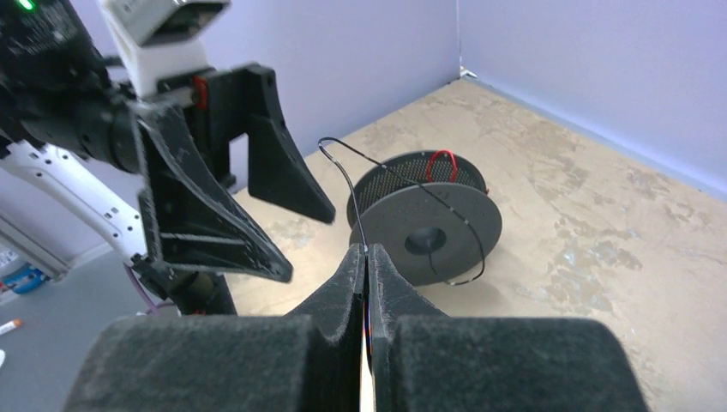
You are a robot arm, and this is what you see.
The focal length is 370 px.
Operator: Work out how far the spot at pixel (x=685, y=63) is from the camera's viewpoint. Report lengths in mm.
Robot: Depth: 535 millimetres.
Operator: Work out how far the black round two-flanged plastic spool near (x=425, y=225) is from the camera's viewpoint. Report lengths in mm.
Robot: Depth: 460 millimetres.
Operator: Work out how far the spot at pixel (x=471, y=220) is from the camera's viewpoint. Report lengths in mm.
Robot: Depth: 461 millimetres.
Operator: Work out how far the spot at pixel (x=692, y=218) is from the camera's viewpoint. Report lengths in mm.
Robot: Depth: 538 millimetres.
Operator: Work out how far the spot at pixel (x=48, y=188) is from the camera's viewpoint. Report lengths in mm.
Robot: Depth: 449 millimetres.
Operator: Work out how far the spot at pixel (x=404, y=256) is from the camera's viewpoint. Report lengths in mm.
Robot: Depth: 497 millimetres.
